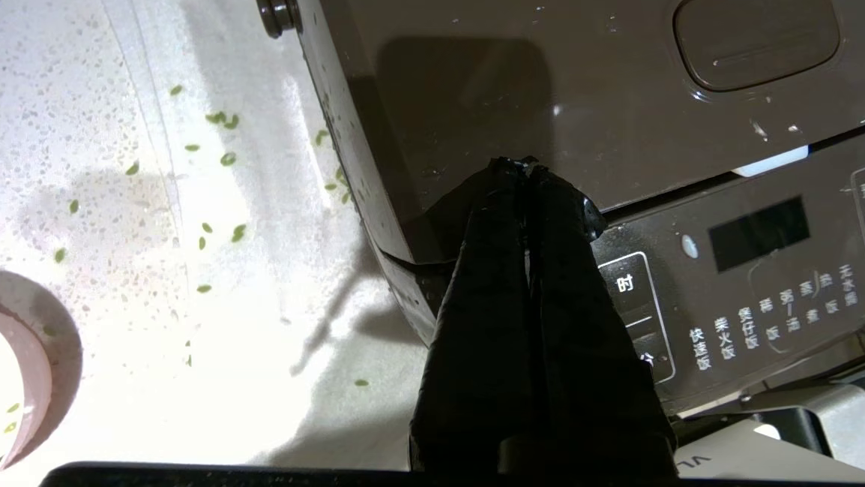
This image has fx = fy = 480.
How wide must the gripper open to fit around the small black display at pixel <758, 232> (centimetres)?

1.5 centimetres

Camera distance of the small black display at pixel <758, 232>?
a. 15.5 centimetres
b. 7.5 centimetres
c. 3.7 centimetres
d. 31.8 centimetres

a

